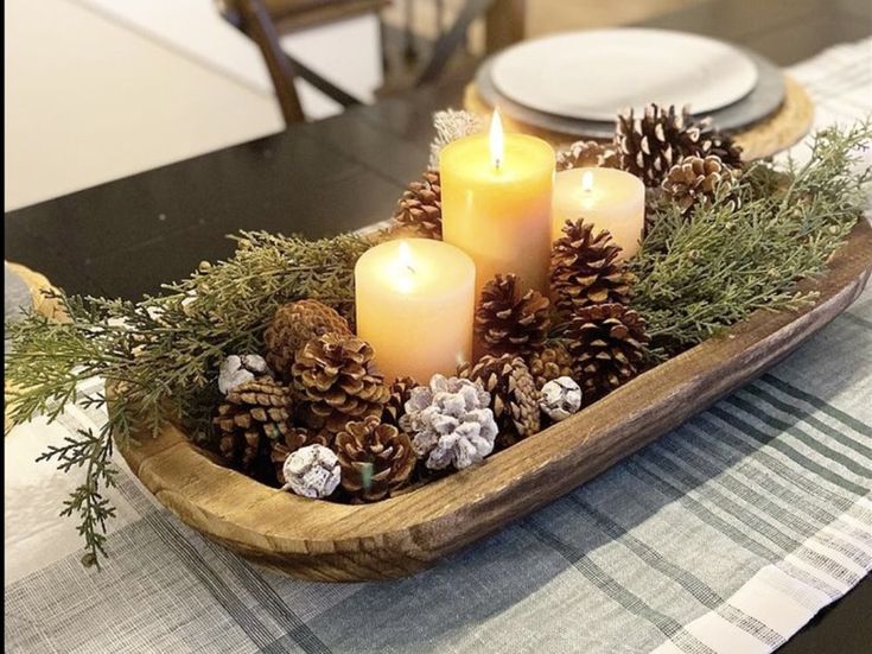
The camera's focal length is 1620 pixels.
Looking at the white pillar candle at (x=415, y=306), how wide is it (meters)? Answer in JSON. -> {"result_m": 0.082}
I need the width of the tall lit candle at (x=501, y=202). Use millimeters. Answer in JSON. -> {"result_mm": 79}
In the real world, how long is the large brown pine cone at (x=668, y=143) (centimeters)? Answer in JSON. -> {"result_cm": 10.2}
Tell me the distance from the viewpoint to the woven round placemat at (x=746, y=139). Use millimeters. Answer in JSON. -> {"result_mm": 1537}
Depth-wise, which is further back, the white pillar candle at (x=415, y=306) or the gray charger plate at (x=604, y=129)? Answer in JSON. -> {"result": "gray charger plate"}
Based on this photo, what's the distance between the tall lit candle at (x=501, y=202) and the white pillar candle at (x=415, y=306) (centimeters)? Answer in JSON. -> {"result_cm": 10.6}
